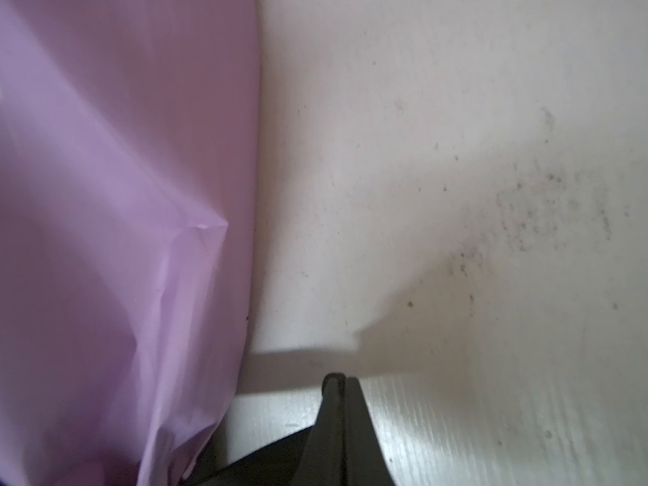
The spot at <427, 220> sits 4 in from the camera.
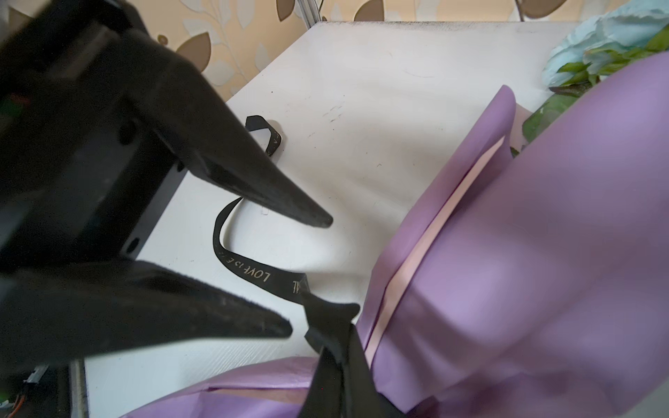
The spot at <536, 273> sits 4 in from the camera.
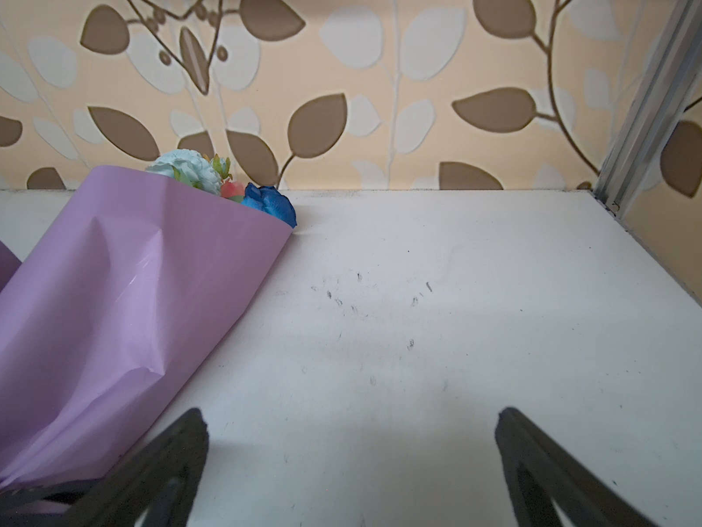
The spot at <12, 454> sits 6 in from the camera.
